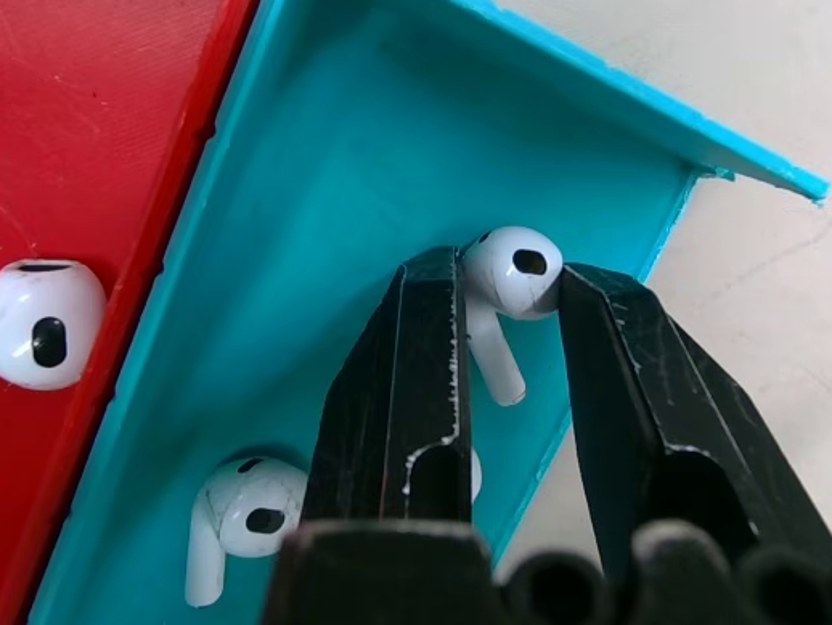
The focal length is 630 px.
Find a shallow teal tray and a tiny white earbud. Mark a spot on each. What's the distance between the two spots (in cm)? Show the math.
Shallow teal tray: at (400, 118), depth ≈ 9.8 cm
Tiny white earbud: at (40, 312), depth ≈ 8.4 cm
Offset in the image plane ≈ 5.5 cm
Depth offset = 9.8 - 8.4 = 1.4 cm
Total distance = √(offset in the image plane² + depth offset²) = √(5.5² + 1.4²) = 5.7 cm
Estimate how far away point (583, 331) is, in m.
0.084
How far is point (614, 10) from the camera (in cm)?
10.4
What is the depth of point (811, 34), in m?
0.112
